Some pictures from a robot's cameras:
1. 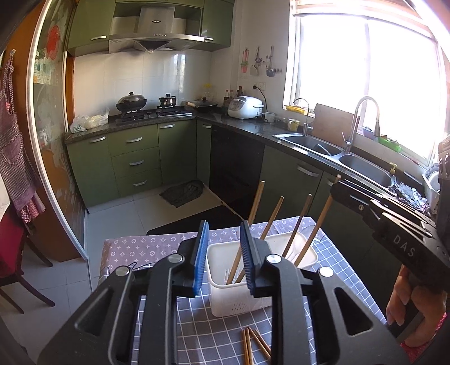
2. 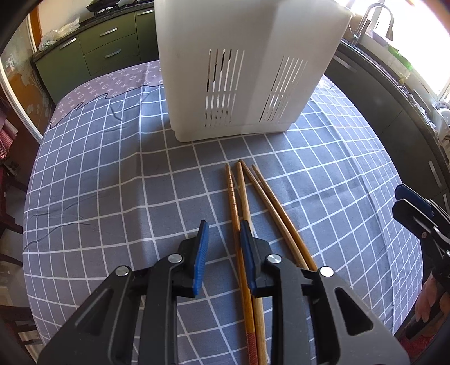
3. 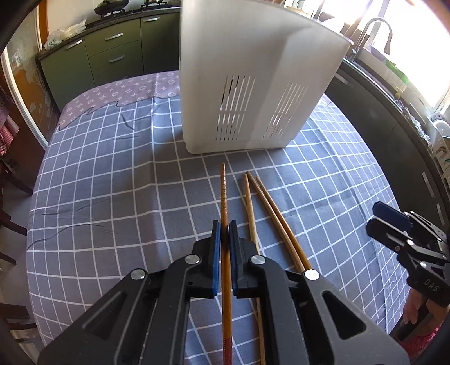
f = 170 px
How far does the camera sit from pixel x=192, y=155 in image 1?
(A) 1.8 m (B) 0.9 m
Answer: (A)
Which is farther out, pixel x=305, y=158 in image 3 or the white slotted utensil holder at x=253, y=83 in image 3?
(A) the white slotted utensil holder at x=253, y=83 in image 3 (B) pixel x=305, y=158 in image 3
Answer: (B)
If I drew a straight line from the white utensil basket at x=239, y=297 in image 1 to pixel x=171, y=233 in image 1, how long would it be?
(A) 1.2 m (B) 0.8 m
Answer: (A)
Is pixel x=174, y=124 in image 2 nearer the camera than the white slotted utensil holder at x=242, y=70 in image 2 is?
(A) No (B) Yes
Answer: (A)
